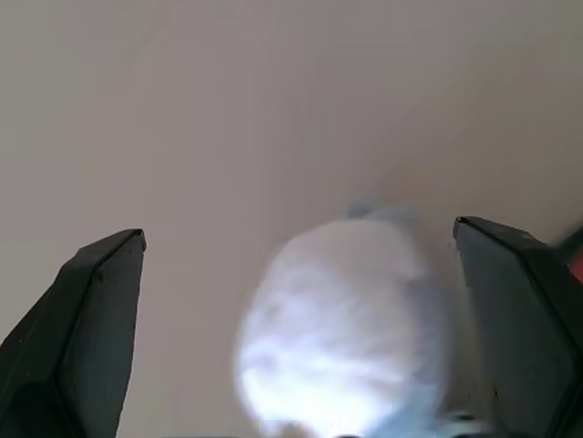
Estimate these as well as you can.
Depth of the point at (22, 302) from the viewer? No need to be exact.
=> ~0.30 m
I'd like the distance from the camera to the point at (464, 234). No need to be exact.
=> ~0.12 m
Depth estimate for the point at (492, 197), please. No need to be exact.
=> ~0.24 m
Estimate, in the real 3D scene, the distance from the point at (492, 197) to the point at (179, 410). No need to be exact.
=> ~0.17 m
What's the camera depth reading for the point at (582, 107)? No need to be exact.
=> ~0.26 m
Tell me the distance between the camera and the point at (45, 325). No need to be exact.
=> ~0.08 m
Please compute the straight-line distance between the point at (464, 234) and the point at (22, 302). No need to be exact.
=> ~0.27 m
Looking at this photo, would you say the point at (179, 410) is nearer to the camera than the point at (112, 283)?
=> no
